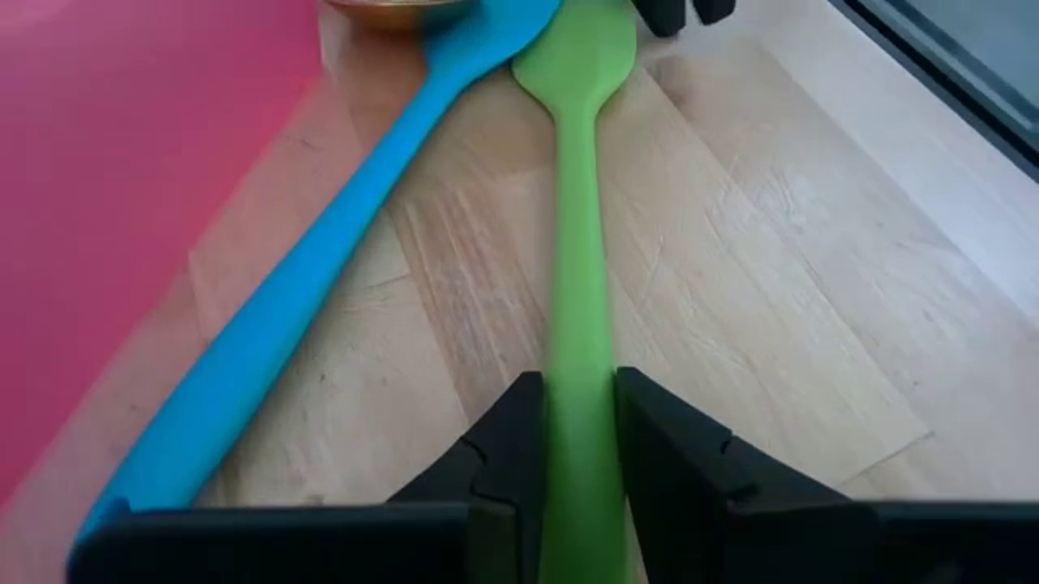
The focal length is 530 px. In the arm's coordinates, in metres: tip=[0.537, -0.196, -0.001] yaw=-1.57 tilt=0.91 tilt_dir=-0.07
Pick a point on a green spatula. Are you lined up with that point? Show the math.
Green spatula: pixel (580, 244)
Spot straight below the gripper: (572, 389)
Offset right in the picture ~ 0.002 m
Offset up in the picture ~ 0.034 m
Picture right, in the arm's axes = (cos(yaw), sin(yaw)) = (cos(-1.57), sin(-1.57)) = (0.001, -1.000)
Picture up, in the arm's axes = (-sin(yaw), cos(yaw)) = (1.000, 0.001)
Move = offset right * picture right + offset up * picture up = 0.002 * (0.001, -1.000) + 0.034 * (1.000, 0.001) = (0.034, -0.002) m
New position = tip + move = (0.537, -0.196) + (0.034, -0.002) = (0.571, -0.198) m
Length of the move = sqrt(0.034**2 + (-0.002)**2) = 0.034 m
Lined up (within 0.02 m)? 0.034 >= 0.02, so no
